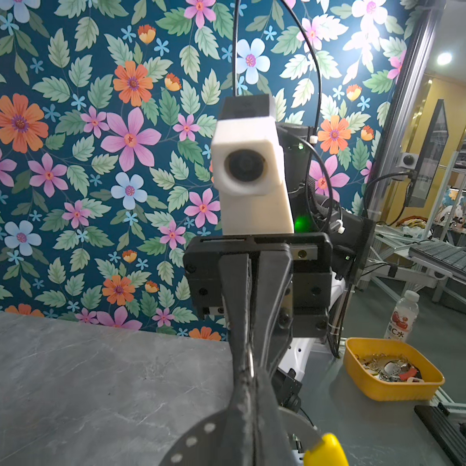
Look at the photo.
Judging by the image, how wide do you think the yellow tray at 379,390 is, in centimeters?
About 26 cm.
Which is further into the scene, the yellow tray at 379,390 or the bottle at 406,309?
The bottle.
